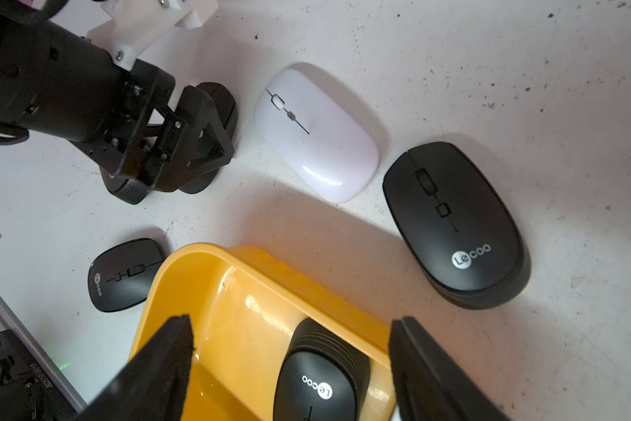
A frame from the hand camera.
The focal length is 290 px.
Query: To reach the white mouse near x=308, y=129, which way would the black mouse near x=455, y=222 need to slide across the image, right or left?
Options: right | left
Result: left
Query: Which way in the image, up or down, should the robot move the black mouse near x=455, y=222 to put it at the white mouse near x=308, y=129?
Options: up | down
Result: up
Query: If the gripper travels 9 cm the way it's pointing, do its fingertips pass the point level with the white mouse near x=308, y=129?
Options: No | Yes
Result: No
